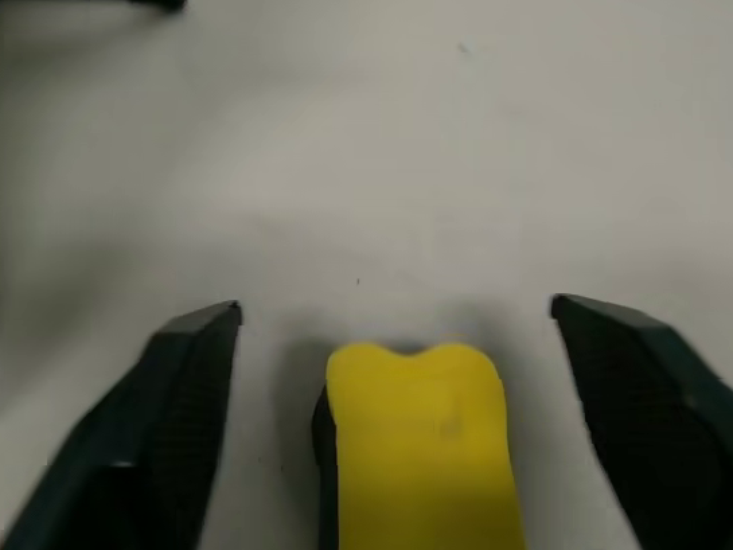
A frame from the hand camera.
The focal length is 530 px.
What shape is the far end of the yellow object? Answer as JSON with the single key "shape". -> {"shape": "two rounded bumps with a dip between them"}
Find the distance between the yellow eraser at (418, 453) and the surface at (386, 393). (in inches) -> 0.5 inches.
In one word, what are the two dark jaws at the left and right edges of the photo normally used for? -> Gripping
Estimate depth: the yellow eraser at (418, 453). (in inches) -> 3.9 inches.
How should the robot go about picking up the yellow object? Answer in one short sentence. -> Line up with its left and right sides and close in gently from both.
